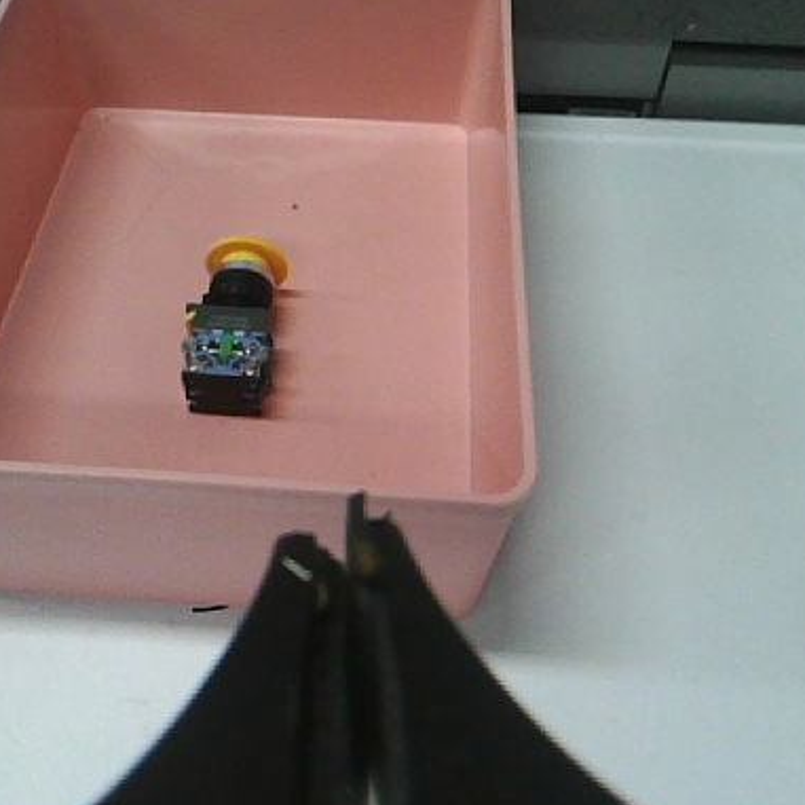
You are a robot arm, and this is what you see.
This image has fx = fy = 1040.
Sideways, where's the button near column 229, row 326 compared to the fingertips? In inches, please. Left: 1.8 in
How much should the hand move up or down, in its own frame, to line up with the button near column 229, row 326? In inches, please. Down: 3.3 in
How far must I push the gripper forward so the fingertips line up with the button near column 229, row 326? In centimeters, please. 31.7 cm
